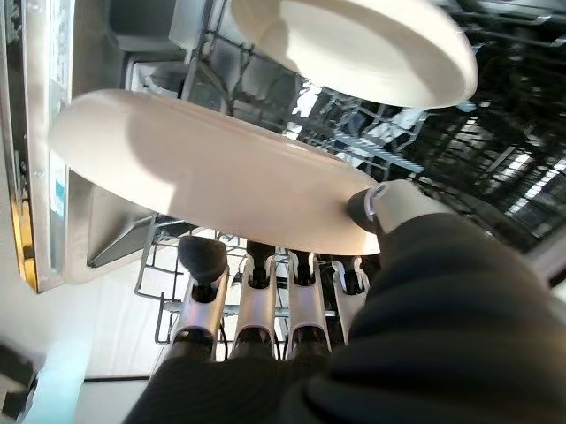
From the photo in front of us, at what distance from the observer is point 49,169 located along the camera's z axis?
11.61 inches

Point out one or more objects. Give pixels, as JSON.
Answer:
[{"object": "plate", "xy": [212, 172]}]
